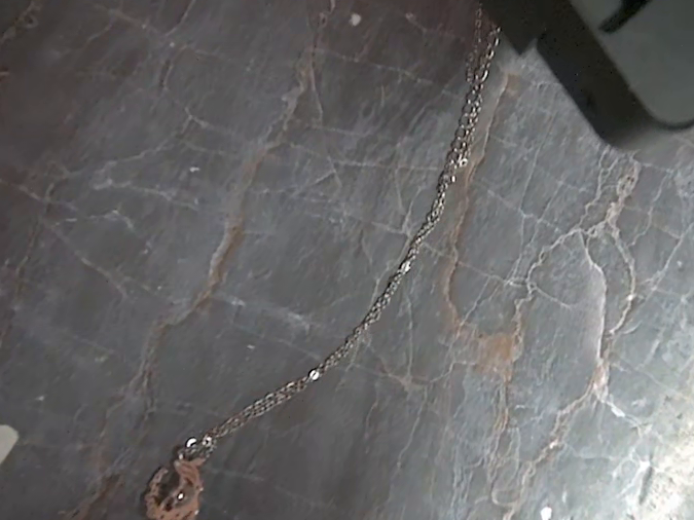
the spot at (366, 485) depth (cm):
16.8
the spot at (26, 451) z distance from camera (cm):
17.2
